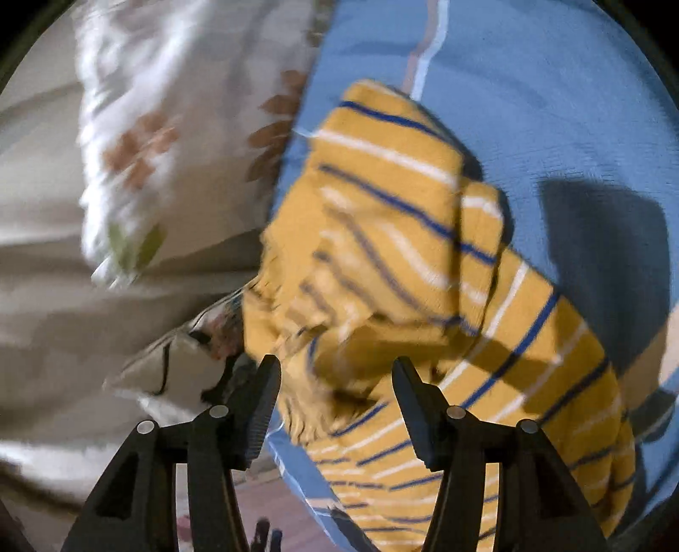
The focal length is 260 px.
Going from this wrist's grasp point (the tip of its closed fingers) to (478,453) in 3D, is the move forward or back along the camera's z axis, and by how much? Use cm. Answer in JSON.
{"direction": "back", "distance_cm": 7.5}

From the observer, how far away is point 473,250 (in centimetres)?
11.1

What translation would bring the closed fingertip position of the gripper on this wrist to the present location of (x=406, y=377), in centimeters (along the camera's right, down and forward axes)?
(2.8, -0.2, -3.0)

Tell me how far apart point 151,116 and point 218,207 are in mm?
148

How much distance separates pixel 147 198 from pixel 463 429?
30.3 cm

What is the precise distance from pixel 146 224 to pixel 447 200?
0.284 m

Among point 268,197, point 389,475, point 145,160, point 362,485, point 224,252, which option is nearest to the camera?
point 145,160

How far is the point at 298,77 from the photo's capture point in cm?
20.8

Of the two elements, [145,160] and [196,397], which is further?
[196,397]

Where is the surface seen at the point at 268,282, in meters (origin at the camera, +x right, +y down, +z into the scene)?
(-0.090, -0.013, 0.348)

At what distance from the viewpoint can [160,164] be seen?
0.615 feet

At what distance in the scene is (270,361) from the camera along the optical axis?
0.352ft

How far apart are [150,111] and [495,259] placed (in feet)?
0.916

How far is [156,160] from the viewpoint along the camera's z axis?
0.181 metres

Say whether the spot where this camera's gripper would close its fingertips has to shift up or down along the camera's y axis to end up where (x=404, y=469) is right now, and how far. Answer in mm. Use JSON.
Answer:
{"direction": "down", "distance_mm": 124}

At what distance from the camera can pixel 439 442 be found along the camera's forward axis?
6.5 centimetres

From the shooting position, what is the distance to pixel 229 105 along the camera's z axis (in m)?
0.191

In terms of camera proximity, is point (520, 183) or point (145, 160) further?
point (145, 160)

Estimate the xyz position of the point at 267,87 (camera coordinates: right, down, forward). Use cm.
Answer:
(-6.9, -21.0, 20.0)

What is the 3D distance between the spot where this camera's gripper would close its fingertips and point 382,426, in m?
0.120

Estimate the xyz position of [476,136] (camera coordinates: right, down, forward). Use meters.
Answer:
(0.074, -0.082, 0.105)

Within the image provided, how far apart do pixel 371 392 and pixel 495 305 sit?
0.128 metres

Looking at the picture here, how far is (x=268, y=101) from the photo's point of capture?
214 mm

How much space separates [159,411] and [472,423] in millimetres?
554

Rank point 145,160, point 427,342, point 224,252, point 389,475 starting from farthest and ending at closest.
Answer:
point 224,252 → point 389,475 → point 145,160 → point 427,342

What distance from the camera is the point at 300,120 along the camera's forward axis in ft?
0.769

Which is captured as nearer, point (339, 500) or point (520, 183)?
point (520, 183)
